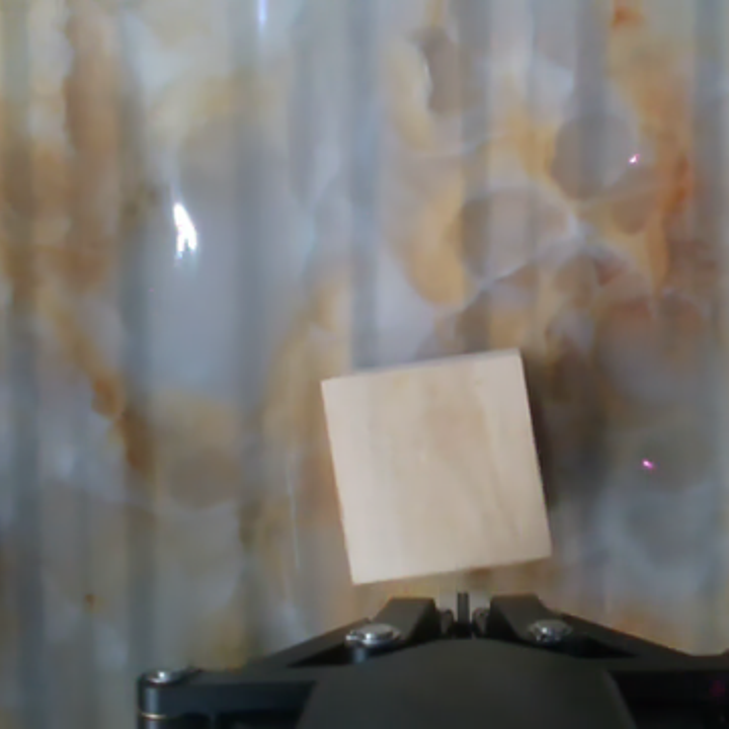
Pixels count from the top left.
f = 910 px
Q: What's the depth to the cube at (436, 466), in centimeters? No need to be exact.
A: 26 centimeters
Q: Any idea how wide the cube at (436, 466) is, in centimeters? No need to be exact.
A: 6 centimeters
